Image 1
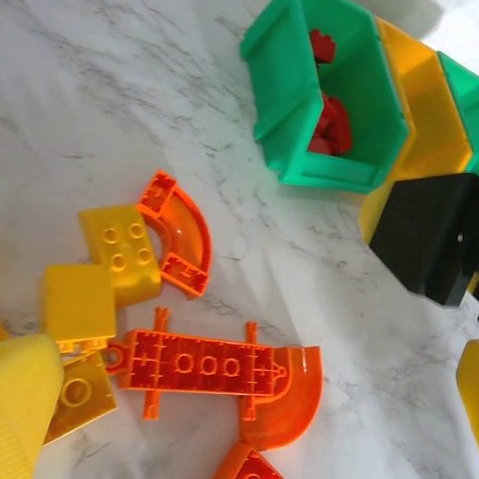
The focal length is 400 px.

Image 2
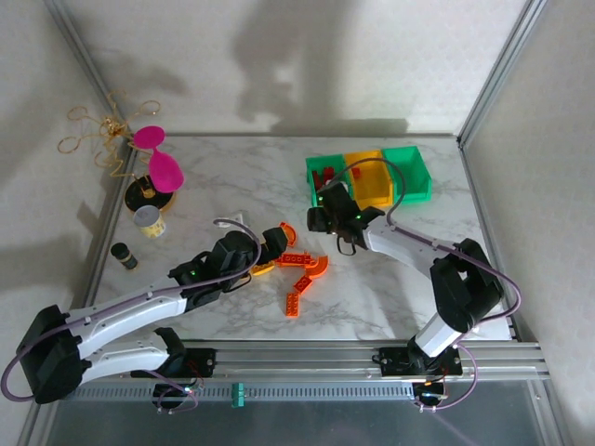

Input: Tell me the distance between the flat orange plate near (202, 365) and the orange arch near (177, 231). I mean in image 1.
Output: Roughly 8.8 centimeters
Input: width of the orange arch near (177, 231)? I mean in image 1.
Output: Roughly 3.4 centimeters
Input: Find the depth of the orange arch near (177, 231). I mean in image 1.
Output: Roughly 26.5 centimeters
